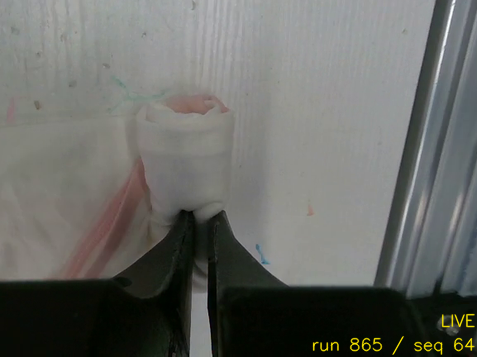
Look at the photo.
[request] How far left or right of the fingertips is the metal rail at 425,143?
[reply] right: 0.127 metres
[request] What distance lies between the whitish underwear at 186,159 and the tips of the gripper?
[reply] approximately 0.031 metres
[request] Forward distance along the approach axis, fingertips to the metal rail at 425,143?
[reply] approximately 0.051 metres
